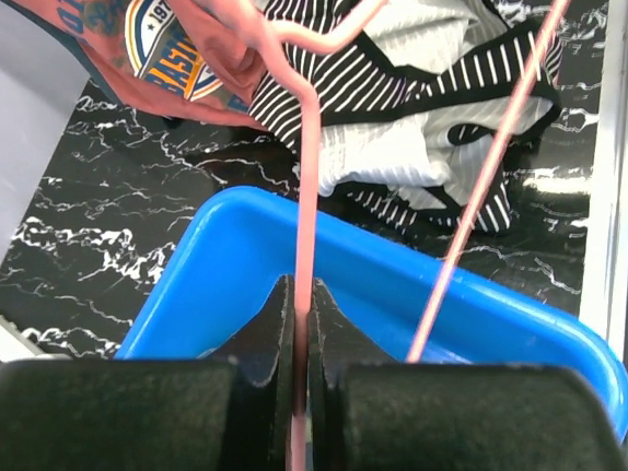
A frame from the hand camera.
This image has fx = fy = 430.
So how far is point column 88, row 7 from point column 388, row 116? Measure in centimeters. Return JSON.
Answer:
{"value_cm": 29.9}
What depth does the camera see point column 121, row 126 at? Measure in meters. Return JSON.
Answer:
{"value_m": 0.611}
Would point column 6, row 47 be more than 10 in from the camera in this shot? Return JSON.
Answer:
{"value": true}
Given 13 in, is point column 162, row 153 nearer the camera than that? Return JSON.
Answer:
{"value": false}
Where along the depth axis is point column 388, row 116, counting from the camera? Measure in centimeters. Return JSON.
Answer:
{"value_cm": 36.1}
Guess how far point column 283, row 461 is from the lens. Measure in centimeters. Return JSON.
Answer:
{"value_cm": 6.8}
